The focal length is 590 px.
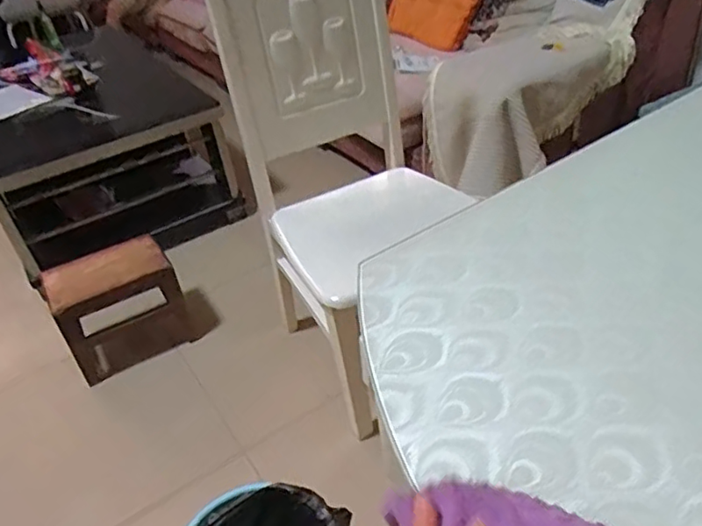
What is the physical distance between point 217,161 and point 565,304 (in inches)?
68.36

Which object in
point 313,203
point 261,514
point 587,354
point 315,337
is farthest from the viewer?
point 315,337

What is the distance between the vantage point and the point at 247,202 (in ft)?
6.97

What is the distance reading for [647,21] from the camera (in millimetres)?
1700

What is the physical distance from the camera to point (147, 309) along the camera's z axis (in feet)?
5.23

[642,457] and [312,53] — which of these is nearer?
[642,457]

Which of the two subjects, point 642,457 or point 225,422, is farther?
point 225,422

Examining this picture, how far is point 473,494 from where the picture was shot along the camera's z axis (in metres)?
0.38

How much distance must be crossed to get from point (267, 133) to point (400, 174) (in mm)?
347

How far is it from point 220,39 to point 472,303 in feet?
2.93

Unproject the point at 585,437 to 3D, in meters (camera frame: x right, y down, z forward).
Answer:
(0.169, 0.126, 0.424)

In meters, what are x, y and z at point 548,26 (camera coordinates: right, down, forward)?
(0.641, -0.766, 1.901)

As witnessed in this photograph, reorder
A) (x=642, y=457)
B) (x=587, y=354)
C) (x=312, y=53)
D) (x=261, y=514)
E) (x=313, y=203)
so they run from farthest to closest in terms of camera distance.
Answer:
1. (x=313, y=203)
2. (x=312, y=53)
3. (x=261, y=514)
4. (x=587, y=354)
5. (x=642, y=457)

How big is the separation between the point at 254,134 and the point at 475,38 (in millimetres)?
1163

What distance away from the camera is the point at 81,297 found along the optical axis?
4.818 ft

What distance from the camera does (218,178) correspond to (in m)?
2.11

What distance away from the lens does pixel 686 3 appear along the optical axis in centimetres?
174.6

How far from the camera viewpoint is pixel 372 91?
53.73 inches

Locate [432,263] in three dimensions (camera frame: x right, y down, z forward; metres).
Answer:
(0.083, 0.000, 0.603)

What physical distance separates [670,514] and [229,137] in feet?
6.10

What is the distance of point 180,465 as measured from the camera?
4.563 feet

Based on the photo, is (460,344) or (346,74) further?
(346,74)

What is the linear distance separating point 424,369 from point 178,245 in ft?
5.62
